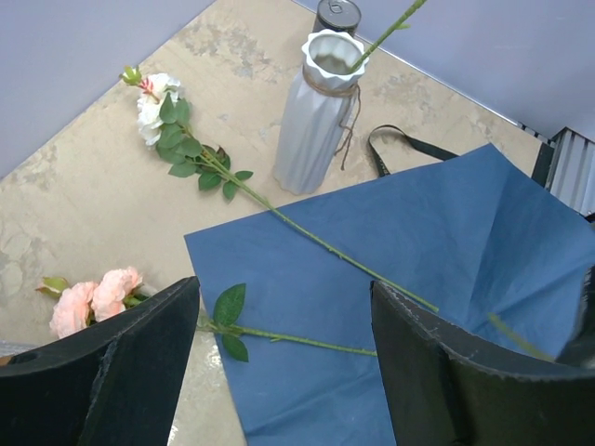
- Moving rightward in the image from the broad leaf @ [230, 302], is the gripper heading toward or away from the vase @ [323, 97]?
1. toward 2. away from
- 1. toward
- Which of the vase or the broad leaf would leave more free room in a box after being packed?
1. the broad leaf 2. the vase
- 1. the broad leaf
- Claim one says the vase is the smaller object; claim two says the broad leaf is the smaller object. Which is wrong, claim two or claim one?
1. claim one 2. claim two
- 1. claim one
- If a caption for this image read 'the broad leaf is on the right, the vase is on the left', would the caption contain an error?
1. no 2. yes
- 2. yes
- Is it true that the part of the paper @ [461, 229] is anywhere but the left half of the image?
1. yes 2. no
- 1. yes
